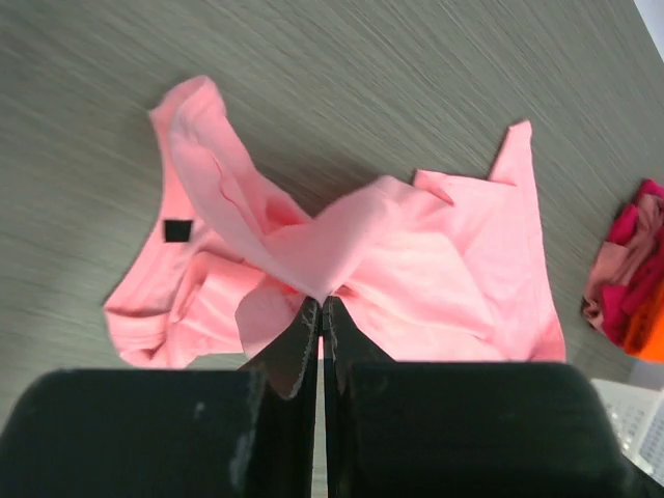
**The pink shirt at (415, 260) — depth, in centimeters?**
Roughly 39.7 cm

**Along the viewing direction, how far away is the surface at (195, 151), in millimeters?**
Roughly 268 mm

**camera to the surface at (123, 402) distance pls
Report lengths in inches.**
Roughly 1.3 in

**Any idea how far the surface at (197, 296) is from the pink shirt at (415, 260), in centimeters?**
Roughly 20.7 cm

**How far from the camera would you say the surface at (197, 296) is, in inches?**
Roughly 11.5 in

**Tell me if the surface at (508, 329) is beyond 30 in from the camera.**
Nope

